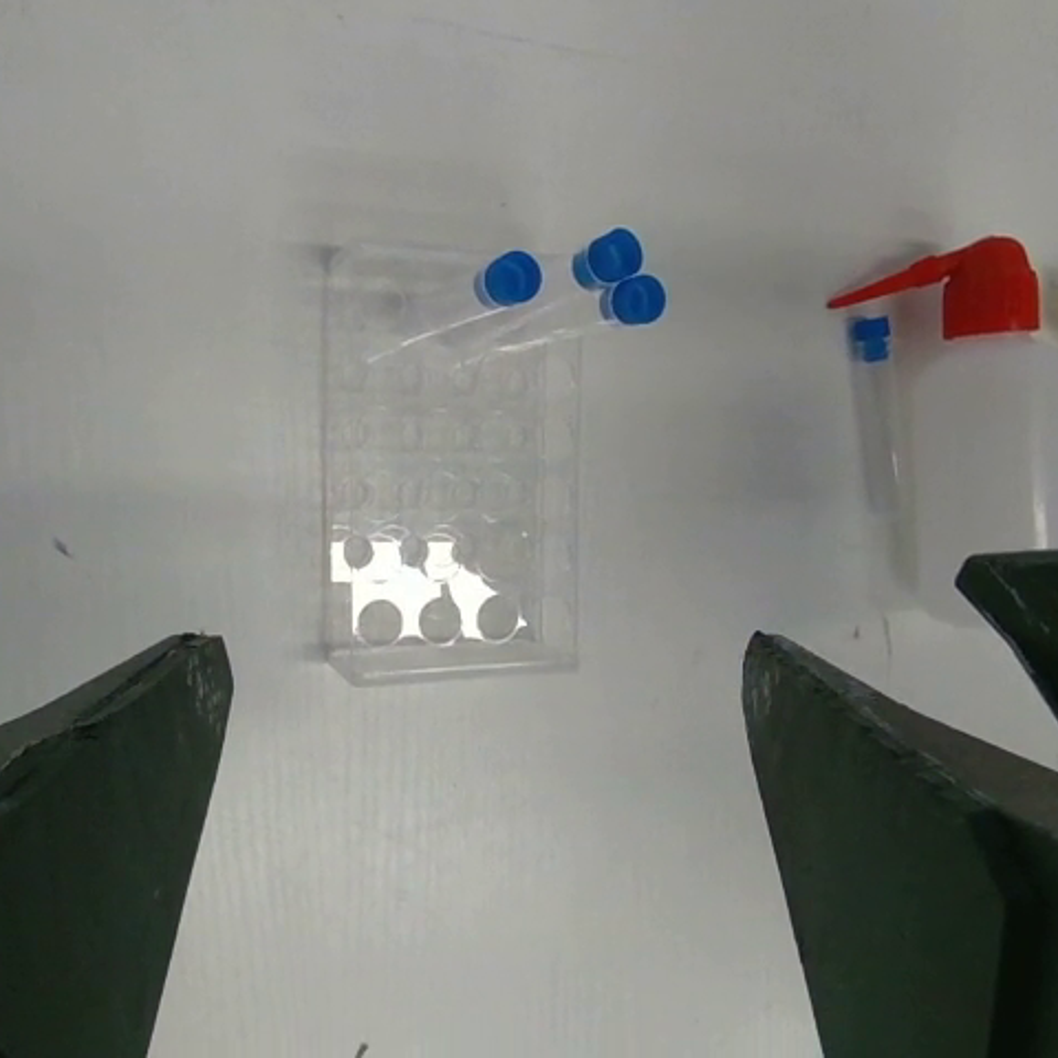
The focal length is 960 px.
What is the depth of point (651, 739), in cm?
36.4
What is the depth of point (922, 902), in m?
0.086
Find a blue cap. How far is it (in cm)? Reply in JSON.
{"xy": [611, 254], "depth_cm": 25.2}
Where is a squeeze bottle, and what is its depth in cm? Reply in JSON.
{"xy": [988, 380], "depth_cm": 36.0}
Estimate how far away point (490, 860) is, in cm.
34.2
